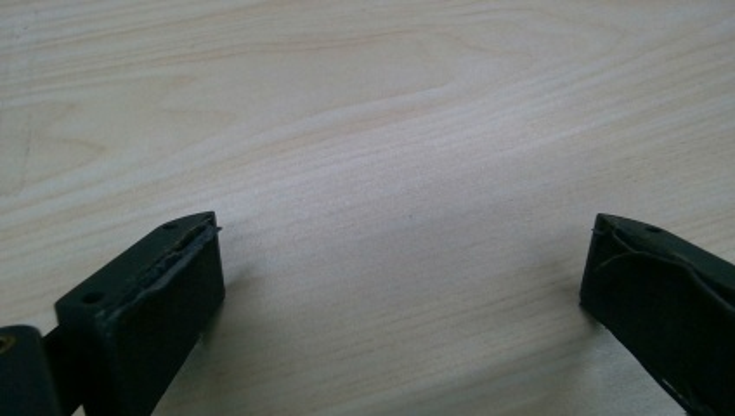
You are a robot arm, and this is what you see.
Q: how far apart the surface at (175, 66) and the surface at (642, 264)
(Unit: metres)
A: 0.15 metres
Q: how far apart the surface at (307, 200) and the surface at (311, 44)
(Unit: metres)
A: 0.07 metres
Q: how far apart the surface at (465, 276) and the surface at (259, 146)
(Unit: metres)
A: 0.07 metres
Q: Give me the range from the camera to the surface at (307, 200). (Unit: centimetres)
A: Estimated at 11 centimetres.
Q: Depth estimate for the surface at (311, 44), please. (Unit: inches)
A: 5 inches, roughly.
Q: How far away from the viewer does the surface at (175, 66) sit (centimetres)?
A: Maybe 14 centimetres.
